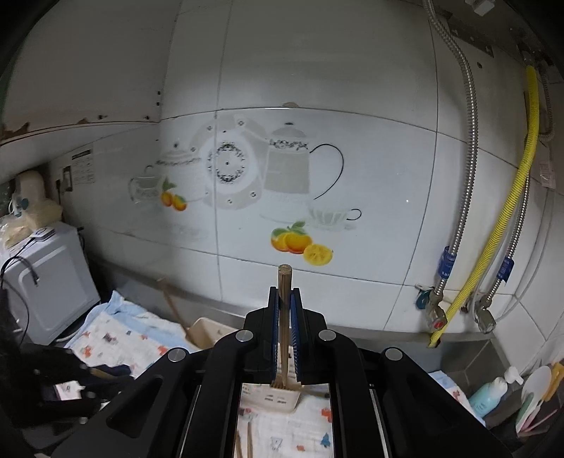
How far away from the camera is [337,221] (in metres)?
0.312

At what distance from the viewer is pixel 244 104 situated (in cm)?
27.4

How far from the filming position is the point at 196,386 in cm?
6.5

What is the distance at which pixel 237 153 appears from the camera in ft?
1.005

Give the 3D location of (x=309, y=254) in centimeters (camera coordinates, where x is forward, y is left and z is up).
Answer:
(34.2, -4.5, -2.3)

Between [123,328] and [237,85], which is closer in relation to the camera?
[237,85]

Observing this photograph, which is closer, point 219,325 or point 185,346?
point 219,325

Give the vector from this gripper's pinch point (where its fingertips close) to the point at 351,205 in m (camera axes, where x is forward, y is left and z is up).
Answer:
(0.168, -0.099, 0.085)

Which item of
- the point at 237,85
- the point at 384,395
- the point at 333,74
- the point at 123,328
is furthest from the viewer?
the point at 123,328

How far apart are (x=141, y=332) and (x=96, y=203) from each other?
0.374m

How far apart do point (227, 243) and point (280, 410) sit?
1.057 feet

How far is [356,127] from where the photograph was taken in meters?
0.253

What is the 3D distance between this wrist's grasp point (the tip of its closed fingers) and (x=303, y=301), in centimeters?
26.7

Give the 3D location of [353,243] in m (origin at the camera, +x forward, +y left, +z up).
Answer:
(0.318, -0.109, -0.006)

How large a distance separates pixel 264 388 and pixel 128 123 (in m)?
0.469

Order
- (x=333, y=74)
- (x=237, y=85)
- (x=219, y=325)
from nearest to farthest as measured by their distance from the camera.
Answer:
(x=333, y=74), (x=237, y=85), (x=219, y=325)

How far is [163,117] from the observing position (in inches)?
12.03

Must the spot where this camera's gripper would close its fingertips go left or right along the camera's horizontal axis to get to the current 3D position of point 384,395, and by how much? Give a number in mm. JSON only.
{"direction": "right", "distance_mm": 35}

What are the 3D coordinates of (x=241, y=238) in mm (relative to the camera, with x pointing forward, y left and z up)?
(361, 68, 2)

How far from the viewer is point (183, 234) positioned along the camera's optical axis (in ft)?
1.277

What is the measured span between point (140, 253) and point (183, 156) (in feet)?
0.913

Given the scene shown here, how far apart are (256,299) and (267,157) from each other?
258 mm

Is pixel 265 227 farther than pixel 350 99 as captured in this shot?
Yes

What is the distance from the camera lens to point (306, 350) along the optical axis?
0.077 metres

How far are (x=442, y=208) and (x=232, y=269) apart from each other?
0.373m

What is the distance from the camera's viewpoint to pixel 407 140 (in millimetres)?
241

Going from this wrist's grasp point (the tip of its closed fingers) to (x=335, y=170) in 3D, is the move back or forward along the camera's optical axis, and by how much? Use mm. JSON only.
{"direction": "forward", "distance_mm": 155}
